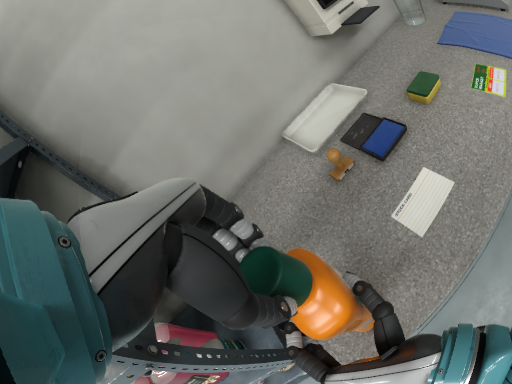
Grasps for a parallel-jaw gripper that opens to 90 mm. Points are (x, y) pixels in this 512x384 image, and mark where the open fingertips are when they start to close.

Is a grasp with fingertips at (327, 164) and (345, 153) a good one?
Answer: Yes

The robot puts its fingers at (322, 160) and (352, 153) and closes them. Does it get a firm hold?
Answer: Yes

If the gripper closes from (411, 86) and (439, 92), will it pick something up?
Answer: Yes

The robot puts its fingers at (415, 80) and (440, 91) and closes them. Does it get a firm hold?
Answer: Yes

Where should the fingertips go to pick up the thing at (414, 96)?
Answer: [[405, 94], [431, 105]]

